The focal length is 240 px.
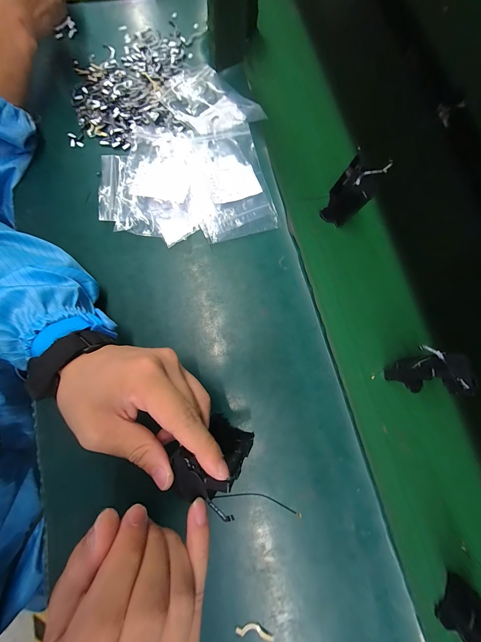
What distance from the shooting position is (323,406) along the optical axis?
0.28 metres

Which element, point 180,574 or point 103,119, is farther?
point 103,119

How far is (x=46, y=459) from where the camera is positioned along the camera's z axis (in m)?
0.27

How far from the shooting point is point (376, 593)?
25.4 cm

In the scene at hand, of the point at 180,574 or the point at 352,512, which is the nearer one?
the point at 180,574

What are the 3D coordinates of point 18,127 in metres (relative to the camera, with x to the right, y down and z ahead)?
(-0.269, -0.236, 0.280)

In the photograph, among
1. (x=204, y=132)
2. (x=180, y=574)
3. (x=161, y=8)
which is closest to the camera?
(x=180, y=574)

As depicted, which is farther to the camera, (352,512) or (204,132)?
(204,132)

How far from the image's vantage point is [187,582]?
0.15 meters

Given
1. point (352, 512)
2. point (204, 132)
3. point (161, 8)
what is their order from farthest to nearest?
point (161, 8) → point (204, 132) → point (352, 512)

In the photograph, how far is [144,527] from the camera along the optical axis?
0.15 m

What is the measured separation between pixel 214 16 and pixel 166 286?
0.36m

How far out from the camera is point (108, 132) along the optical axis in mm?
318

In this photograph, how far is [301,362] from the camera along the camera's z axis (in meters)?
0.29

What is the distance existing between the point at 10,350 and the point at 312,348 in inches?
11.50

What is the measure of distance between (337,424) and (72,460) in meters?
0.30

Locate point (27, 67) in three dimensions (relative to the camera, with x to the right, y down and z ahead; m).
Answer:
(-0.267, -0.319, 0.286)

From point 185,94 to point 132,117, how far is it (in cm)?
8.2

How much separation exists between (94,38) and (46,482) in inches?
23.43

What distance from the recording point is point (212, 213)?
11.76 inches

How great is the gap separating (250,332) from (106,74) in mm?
424

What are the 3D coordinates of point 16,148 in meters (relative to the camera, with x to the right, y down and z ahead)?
(-0.281, -0.218, 0.292)

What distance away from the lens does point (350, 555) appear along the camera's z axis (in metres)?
0.26
